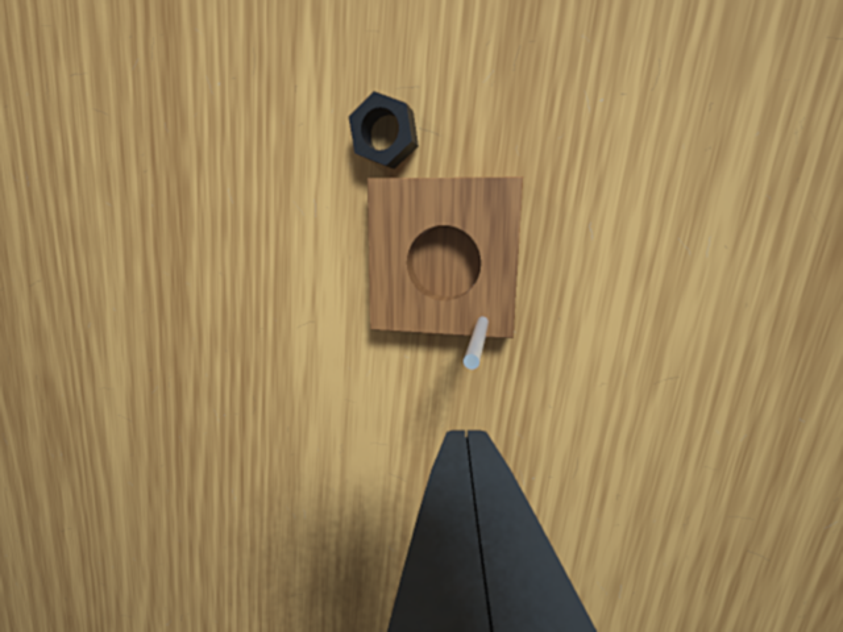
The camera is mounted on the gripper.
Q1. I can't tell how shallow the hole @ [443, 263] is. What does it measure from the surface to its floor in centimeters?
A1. Approx. 1.5 centimetres.

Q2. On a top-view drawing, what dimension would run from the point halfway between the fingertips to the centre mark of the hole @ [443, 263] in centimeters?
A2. Approx. 4.2 centimetres.

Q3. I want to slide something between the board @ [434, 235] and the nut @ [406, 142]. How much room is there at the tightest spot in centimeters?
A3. Approx. 0.7 centimetres.

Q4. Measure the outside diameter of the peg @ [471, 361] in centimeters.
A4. Approx. 0.6 centimetres.

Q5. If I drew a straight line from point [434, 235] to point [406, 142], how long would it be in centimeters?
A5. Approx. 5.1 centimetres.

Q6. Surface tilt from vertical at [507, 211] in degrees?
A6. Approx. 90 deg.

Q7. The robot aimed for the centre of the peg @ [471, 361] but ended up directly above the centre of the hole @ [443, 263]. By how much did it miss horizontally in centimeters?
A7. Approx. 3.8 centimetres.

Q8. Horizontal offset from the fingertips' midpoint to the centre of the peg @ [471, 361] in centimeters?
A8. Approx. 0.4 centimetres.

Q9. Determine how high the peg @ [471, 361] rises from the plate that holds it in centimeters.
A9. Approx. 6.8 centimetres.

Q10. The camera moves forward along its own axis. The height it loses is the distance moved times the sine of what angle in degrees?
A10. Approx. 73 deg.

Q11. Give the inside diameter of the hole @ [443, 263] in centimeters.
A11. Approx. 4.1 centimetres.

